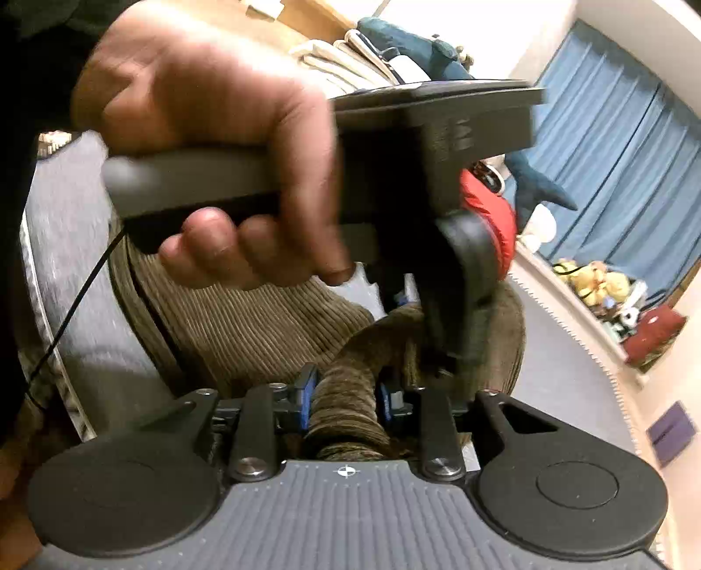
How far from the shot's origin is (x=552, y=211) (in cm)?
169.9

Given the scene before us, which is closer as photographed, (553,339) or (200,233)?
(200,233)

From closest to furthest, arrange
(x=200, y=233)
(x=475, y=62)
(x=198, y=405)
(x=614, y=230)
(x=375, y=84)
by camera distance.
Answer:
(x=198, y=405)
(x=200, y=233)
(x=375, y=84)
(x=475, y=62)
(x=614, y=230)

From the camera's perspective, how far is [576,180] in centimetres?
157.1

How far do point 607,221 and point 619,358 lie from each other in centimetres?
91.8

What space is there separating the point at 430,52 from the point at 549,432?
1.36 meters

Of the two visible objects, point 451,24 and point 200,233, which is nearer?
point 200,233

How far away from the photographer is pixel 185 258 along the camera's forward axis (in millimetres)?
109

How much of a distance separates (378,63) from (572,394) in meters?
1.29

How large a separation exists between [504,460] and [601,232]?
2.17 m

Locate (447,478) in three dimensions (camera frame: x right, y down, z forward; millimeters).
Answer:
(19, 35, 53)

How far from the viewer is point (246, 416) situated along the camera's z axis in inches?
2.99

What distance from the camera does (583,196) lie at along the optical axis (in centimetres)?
156.9

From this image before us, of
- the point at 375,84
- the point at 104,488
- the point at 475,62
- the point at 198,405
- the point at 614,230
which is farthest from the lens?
the point at 614,230

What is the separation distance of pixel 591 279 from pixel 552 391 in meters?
0.94

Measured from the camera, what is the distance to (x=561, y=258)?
5.360ft

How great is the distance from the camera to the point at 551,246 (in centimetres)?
171.7

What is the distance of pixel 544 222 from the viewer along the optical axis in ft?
4.19

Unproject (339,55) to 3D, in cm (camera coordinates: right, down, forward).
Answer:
(-3.8, -87.6, 95.7)

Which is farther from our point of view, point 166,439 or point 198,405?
point 198,405

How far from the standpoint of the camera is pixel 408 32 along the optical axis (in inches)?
39.46

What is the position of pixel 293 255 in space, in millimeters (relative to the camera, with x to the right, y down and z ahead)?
(-20, -14, 116)

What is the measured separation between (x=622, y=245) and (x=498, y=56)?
1356mm
